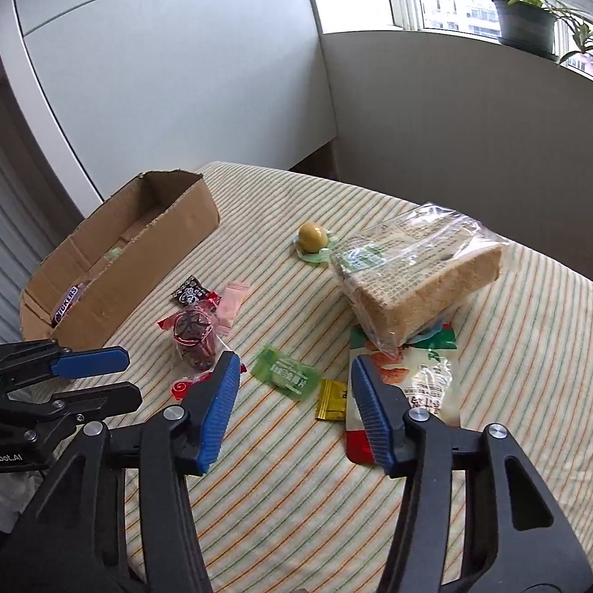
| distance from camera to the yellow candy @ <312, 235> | 9.7 inches. |
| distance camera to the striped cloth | 5.1 inches. |
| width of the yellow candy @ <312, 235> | 1.0 inches. |
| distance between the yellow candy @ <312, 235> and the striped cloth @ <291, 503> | 8.2 inches. |
